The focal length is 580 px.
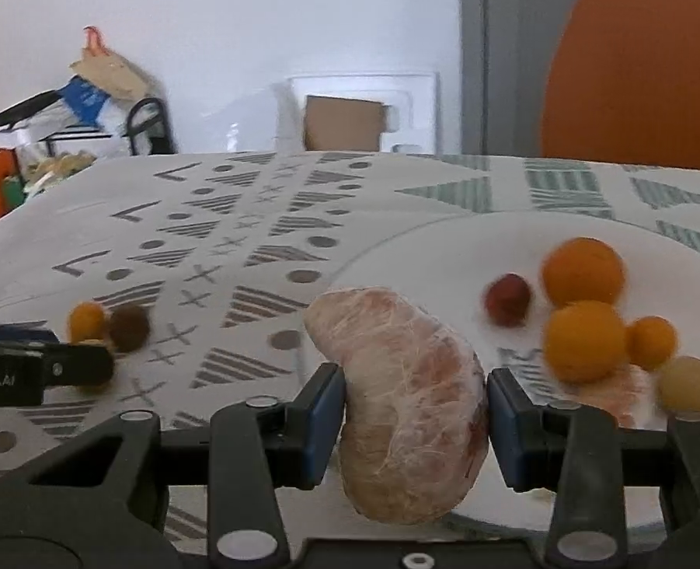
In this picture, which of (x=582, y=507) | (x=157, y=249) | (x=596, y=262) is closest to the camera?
(x=582, y=507)

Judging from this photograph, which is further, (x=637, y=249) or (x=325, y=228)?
(x=325, y=228)

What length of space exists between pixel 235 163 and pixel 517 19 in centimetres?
125.8

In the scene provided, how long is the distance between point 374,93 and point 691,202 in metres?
1.403

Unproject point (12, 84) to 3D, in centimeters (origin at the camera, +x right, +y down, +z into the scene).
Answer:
(-143.2, -78.7, 201.7)

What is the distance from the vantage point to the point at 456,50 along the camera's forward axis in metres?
1.568

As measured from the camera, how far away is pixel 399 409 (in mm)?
118

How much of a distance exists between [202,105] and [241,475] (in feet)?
6.421

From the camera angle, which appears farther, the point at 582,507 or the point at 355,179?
the point at 355,179

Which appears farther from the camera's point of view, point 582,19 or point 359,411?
point 582,19

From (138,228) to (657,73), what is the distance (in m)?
0.613

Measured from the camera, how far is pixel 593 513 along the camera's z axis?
2.44 inches

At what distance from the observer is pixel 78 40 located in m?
1.850

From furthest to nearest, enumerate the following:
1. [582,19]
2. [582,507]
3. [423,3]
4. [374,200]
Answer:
[423,3] > [582,19] > [374,200] > [582,507]

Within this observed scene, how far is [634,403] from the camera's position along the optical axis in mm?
202

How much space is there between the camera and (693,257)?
0.842 ft

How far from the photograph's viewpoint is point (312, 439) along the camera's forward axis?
98 millimetres

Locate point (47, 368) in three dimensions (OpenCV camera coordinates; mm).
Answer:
(-124, 36, 213)

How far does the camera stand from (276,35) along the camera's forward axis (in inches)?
66.08

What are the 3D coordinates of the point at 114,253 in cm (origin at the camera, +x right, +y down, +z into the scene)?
(-17.0, -1.9, 39.3)

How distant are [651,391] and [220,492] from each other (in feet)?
0.643

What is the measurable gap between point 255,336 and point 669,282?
0.706 feet

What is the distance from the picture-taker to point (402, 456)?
0.375ft
